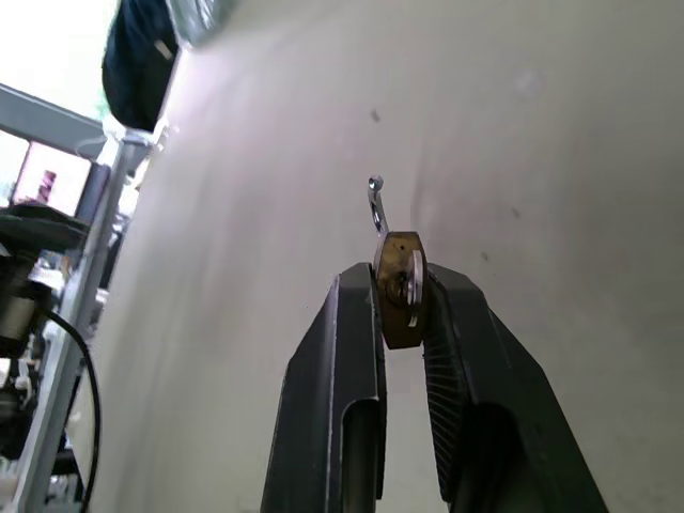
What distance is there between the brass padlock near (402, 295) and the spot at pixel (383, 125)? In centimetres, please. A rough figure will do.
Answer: ~11 cm
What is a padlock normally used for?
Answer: It is used to lock things such as doors, gates or boxes shut.
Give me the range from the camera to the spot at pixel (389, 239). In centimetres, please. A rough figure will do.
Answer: ~10 cm
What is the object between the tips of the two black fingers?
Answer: A brass padlock
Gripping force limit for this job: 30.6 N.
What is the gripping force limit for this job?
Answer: The gripping force limit is 30.6 N.
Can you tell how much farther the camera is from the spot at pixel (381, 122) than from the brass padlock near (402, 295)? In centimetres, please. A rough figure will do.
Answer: ~9 cm
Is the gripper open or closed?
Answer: Closed on an object
